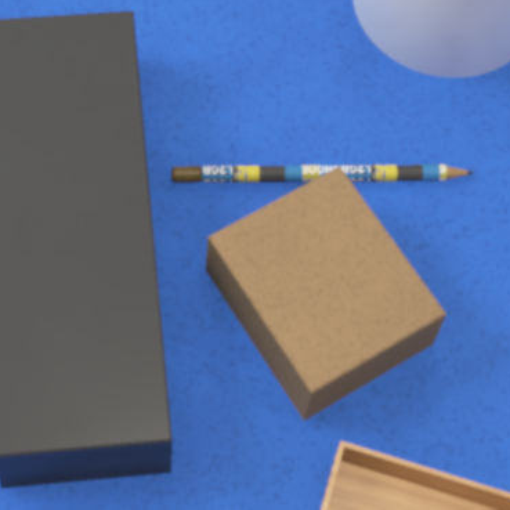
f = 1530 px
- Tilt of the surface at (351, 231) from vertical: 90°
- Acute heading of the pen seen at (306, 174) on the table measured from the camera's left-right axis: 2°
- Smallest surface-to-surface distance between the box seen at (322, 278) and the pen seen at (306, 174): 0.8cm
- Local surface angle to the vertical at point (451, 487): 1°
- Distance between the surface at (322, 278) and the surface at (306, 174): 6.6cm
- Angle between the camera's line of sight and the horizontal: 65°
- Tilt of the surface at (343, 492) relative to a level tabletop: 0°
